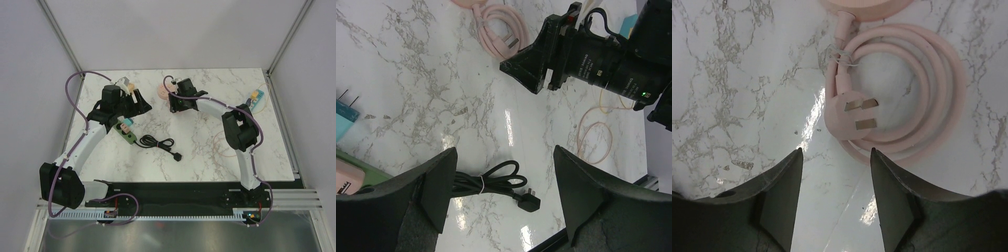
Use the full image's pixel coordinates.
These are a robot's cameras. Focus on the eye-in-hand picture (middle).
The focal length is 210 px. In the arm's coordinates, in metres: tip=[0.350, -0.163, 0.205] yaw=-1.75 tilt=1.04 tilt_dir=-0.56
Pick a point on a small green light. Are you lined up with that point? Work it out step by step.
Small green light: at (643, 94)
Spot straight below the gripper: (437, 144)
Offset right in the picture ~ 0.180 m
Offset up in the picture ~ 0.058 m
Picture right, in the arm's axes = (cos(yaw), sin(yaw)) = (cos(-1.75), sin(-1.75)) = (-0.178, -0.984)
Picture up, in the arm's axes = (-sin(yaw), cos(yaw)) = (0.984, -0.178)
Move = offset right * picture right + offset up * picture up = 0.180 * (-0.178, -0.984) + 0.058 * (0.984, -0.178) = (0.025, -0.187) m
New position = tip + move = (0.350, -0.163) + (0.025, -0.187) = (0.375, -0.350) m
Distance to move = sqrt(0.025**2 + (-0.187)**2) = 0.189 m
Lined up (within 0.02 m)? 0.189 >= 0.02, so no
